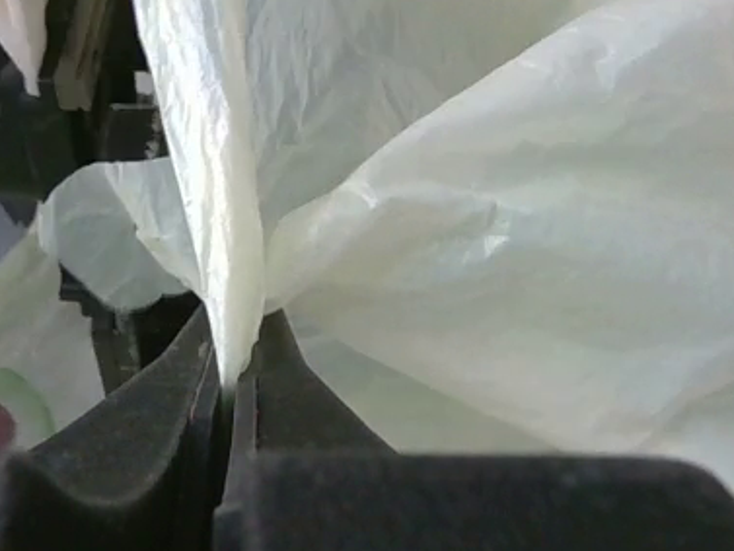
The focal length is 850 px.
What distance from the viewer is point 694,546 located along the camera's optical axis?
0.034 m

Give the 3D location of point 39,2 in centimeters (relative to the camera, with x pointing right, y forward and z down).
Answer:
(-6.5, 15.8, -5.4)

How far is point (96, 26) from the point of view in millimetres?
173

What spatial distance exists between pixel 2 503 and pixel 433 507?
0.054ft

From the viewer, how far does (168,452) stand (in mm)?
76

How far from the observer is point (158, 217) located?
0.143 m

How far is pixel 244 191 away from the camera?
0.121m

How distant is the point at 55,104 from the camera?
0.554 feet

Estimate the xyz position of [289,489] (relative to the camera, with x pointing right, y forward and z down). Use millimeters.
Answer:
(-3, 33, 8)

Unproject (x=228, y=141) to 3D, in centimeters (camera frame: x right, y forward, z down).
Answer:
(-2.0, 12.2, -2.0)

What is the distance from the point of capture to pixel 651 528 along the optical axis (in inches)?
1.32

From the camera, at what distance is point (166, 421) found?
3.40 inches

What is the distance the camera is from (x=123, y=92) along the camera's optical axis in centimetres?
18.3
